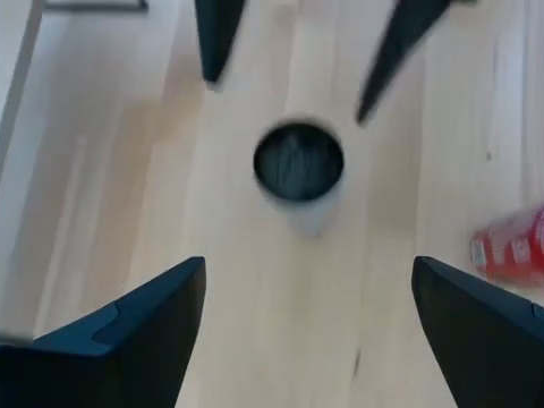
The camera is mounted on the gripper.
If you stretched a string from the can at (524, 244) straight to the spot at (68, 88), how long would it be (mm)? Roughly 479 mm
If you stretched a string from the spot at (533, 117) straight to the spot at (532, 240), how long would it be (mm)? Roughly 183 mm
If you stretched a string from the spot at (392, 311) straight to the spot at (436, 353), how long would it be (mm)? Roughly 265 mm
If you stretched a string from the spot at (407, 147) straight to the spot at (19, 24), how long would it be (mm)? Roughly 348 mm
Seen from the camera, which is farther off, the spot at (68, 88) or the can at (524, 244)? The spot at (68, 88)
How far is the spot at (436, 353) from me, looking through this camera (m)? Roughly 0.092 m
